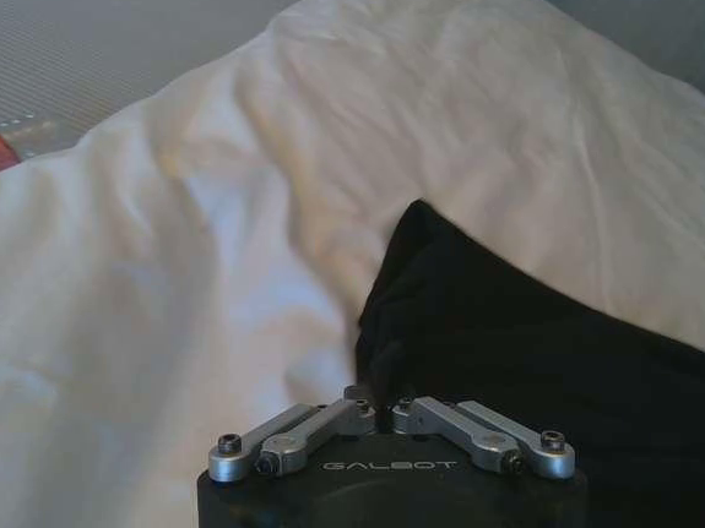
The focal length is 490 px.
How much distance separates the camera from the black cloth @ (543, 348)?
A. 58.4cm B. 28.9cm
B
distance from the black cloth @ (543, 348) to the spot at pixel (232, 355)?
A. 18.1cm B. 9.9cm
A
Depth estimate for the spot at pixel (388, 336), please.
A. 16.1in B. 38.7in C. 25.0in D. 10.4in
D
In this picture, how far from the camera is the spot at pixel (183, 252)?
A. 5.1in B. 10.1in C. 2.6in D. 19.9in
B
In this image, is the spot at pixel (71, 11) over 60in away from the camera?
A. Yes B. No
B
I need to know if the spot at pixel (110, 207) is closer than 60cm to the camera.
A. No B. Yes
B
